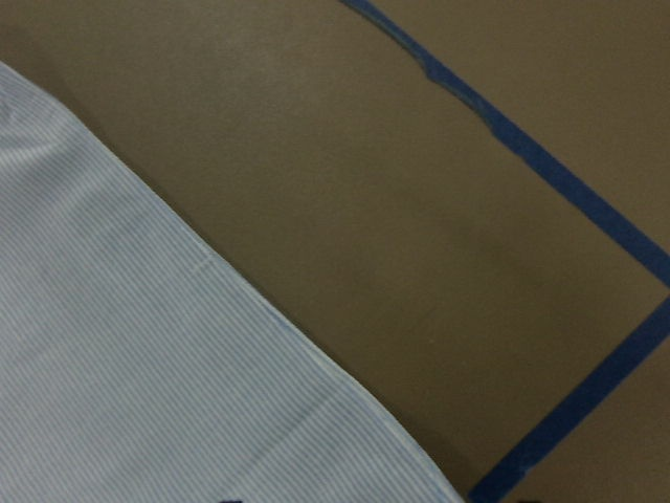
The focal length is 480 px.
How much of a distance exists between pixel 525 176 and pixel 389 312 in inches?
3.25

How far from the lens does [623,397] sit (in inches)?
7.40

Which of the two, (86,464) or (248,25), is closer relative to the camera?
(86,464)

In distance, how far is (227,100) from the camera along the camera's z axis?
0.24m

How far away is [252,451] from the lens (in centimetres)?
20.7

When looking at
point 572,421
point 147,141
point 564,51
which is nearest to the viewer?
point 572,421

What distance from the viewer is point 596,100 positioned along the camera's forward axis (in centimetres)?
20.9

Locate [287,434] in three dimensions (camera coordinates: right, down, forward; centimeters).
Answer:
(-2.1, 7.8, 20.6)

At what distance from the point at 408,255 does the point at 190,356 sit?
0.11m

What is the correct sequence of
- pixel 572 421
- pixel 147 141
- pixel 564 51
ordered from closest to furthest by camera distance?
pixel 572 421, pixel 564 51, pixel 147 141

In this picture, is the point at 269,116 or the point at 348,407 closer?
the point at 348,407

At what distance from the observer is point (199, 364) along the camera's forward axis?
0.22 m

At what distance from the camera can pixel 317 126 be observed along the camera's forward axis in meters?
0.23

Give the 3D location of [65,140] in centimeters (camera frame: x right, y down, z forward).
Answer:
(-13.9, -5.6, 24.9)

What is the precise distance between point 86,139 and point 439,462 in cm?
22.7

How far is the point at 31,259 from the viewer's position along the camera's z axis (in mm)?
242

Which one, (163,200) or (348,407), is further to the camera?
(163,200)

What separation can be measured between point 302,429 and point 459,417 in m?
0.07

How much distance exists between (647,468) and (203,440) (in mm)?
178

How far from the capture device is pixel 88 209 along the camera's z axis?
0.791ft

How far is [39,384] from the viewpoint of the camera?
0.23 meters

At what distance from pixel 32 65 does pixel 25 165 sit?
0.06m

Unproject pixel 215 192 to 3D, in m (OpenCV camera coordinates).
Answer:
(-0.058, -0.028, 0.232)
